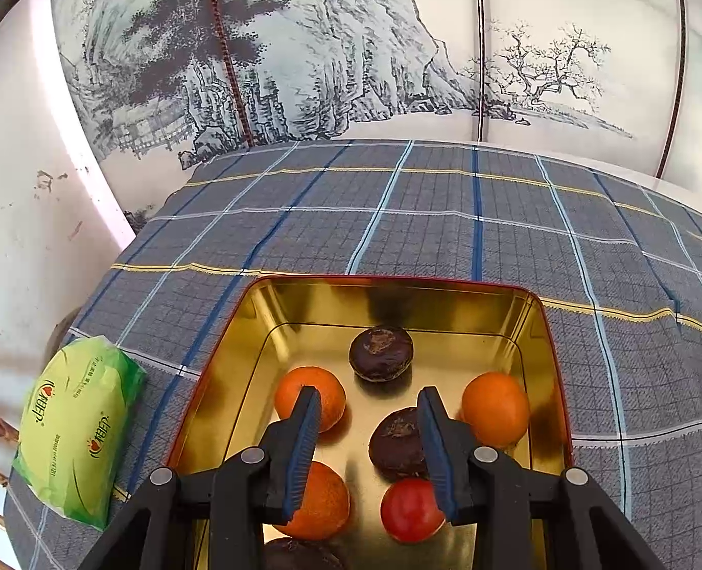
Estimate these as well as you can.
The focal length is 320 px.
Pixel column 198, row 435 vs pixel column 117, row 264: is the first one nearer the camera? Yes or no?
yes
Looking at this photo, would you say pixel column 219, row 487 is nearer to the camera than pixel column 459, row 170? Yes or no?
yes
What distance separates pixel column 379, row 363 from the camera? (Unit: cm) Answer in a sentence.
It's roughly 17.0 cm from the lens.
